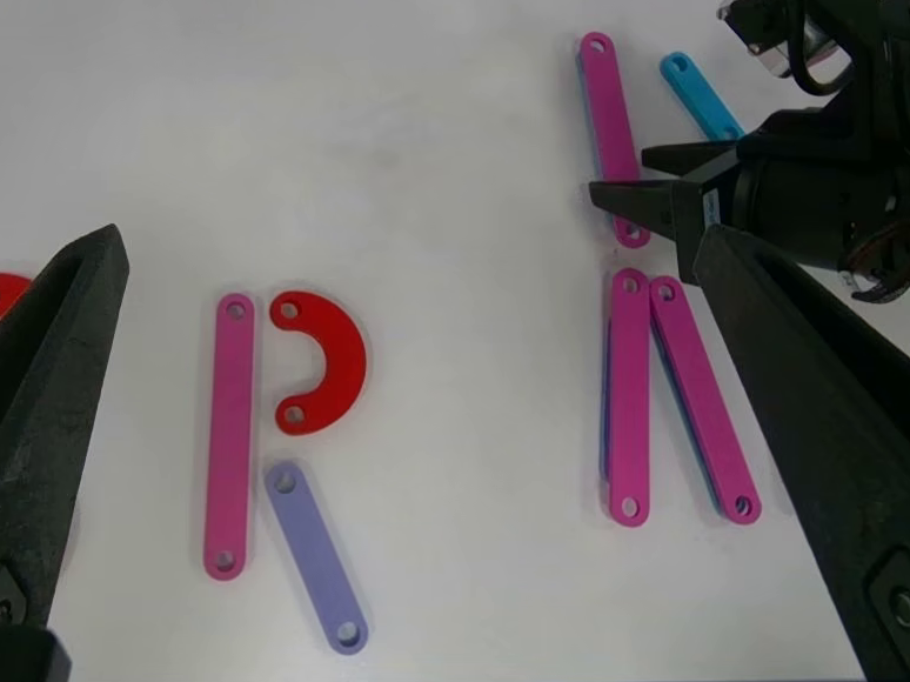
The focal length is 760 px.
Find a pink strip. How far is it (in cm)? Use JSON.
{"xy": [229, 459], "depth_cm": 34.3}
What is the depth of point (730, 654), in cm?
36.0
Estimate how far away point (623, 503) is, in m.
0.367
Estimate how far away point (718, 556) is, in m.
0.373
